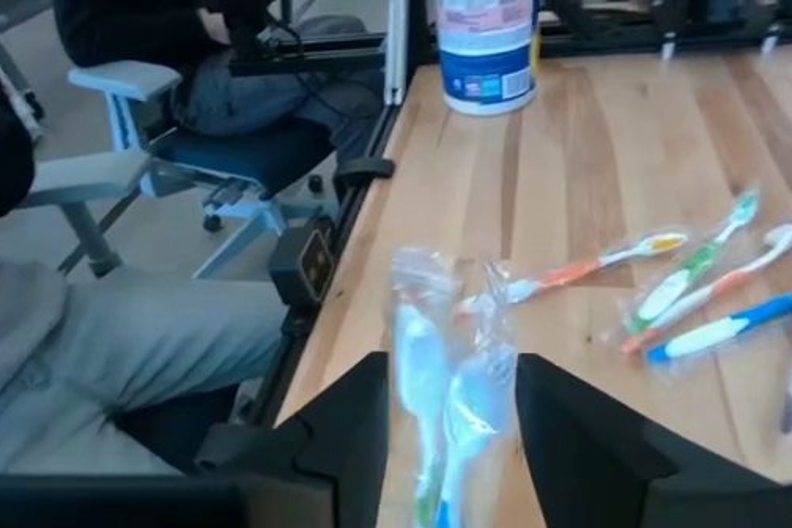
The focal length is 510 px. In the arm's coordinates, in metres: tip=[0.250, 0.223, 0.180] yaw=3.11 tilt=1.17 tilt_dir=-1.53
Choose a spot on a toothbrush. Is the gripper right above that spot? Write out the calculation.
Toothbrush: pixel (788, 234)
Going straight down, the gripper lands: below the picture
Error right in the picture ≈ 0.251 m
Error up in the picture ≈ 0.239 m
Picture right, in the arm's axes = (cos(yaw), sin(yaw)) = (cos(3.11), sin(3.11)) = (-1.000, 0.032)
Picture up, in the arm's axes = (-sin(yaw), cos(yaw)) = (-0.032, -1.000)
Move = error right * picture right + error up * picture up = 0.251 * (-1.000, 0.032) + 0.239 * (-0.032, -1.000) = (-0.259, -0.231) m
Target = tip + move = (0.250, 0.223) + (-0.259, -0.231) = (-0.009, -0.008) m
Length of the move = sqrt((-0.259)^2 + (-0.231)^2) = 0.347 m
Lined up (within 0.02 m)? 0.347 >= 0.02, so no
